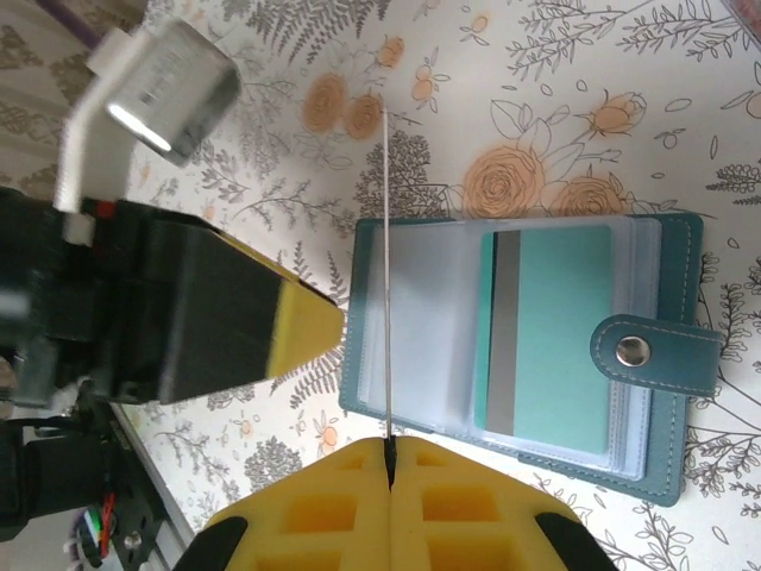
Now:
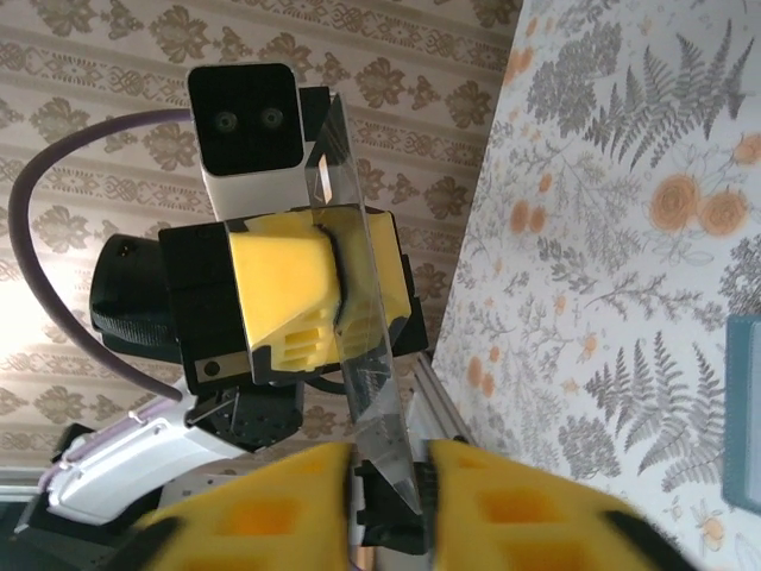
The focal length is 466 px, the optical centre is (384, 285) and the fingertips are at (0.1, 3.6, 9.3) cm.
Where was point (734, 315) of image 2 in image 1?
[363, 219]
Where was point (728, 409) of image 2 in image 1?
[350, 316]
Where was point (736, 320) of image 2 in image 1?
[364, 224]
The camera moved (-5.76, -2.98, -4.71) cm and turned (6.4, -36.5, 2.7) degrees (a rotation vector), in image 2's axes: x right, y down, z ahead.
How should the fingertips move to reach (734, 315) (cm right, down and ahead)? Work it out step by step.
Same point in image 1: (363, 219)
Lens distortion: small
Without the rotation = (363, 219) rotated by (-6.4, 36.5, -2.7) degrees = (693, 259)
Shift in y = 259 - 315 = -56 px
Pixels from centre = 259 - 285 = -26 px
Depth = (focal length * move down - pixels from centre * move ahead) / shift = (466 * (-2.98) - (-26) * (-4.71)) / (-56) = (-1388.68 - 122.46) / (-56) = -1511.14 / (-56) = 27.0 cm
Right of the camera: about 20.6 cm
Down from the camera: about 1.8 cm
From the fingertips = (right, down, depth) - fingertips = (20.6, 1.8, 27.0) - (0.1, 3.6, 9.3) = (20.5, -1.8, 17.7) cm
Would closing now pinch that exact spot? no
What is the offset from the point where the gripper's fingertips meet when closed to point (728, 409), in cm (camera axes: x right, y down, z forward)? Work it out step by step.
Same point in image 1: (350, 316)
Lens distortion: too large to triangulate
Depth by eye: about 26.0 cm
Right of the camera: about 19.5 cm
Down from the camera: about 7.1 cm
From the fingertips = (right, down, depth) - fingertips = (19.5, 7.1, 26.0) - (0.1, 3.6, 9.3) = (19.4, 3.5, 16.7) cm
Would closing now pinch that exact spot? no
